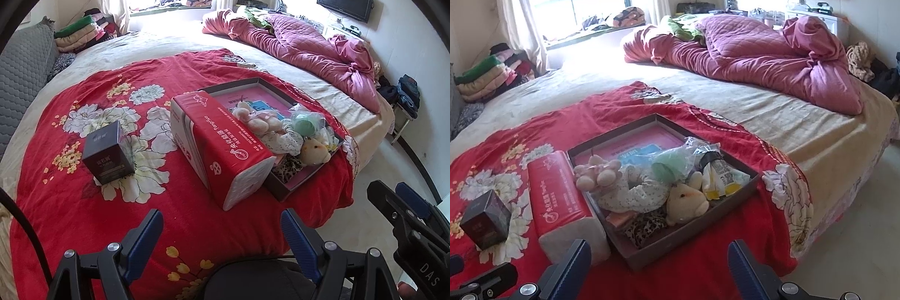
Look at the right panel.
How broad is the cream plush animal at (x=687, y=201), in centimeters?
Maybe 5.2 cm.
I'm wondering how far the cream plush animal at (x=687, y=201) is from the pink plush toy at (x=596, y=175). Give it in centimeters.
11.5 cm or so.
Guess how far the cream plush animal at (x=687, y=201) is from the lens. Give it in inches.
10.8 in, roughly.
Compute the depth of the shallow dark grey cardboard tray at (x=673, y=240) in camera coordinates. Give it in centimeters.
I'd estimate 26.8 cm.
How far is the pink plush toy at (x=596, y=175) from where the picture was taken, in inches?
Roughly 10.8 in.
